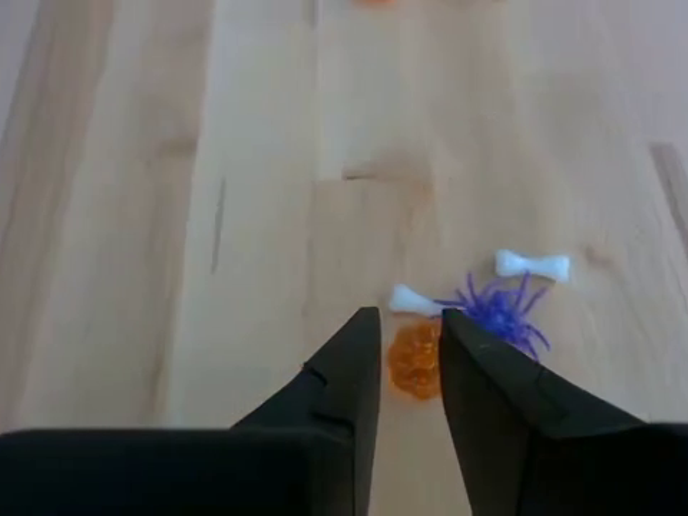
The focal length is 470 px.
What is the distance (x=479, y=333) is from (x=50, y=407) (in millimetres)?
131

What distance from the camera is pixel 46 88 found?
0.195 meters

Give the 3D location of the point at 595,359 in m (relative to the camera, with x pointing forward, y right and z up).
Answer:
(0.143, 0.081, -0.032)

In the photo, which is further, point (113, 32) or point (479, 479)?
point (113, 32)

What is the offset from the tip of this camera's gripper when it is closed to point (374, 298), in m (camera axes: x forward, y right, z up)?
(0.046, -0.007, 0.004)

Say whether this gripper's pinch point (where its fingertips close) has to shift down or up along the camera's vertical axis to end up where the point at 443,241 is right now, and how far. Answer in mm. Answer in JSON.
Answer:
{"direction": "up", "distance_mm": 24}

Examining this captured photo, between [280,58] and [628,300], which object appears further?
[280,58]

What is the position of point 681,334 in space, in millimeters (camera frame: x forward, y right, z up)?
(145, 111, -25)

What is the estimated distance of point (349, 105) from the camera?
186 mm

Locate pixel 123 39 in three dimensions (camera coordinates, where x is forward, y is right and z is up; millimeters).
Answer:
(205, -94, 94)

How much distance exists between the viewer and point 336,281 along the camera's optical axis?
0.157 meters

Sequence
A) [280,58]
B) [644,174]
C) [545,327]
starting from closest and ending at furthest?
[545,327] → [644,174] → [280,58]

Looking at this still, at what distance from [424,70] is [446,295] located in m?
0.099

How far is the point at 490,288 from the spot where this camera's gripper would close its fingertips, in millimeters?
56

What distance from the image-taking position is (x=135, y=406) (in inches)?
5.68

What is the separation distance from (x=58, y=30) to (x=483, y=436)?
0.235m

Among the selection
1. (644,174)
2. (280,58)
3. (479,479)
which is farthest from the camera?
(280,58)

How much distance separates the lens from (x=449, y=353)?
93 millimetres

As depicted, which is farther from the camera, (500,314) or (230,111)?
(230,111)

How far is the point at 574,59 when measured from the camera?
193mm

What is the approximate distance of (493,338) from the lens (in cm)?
8.7

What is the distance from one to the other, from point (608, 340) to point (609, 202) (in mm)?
53

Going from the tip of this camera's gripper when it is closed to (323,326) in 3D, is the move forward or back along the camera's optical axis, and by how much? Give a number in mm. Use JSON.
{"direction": "forward", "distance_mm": 43}

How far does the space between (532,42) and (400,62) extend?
0.060 m

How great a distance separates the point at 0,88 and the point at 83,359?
0.406 feet

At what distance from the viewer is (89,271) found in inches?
6.38

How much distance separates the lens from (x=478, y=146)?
0.177 meters
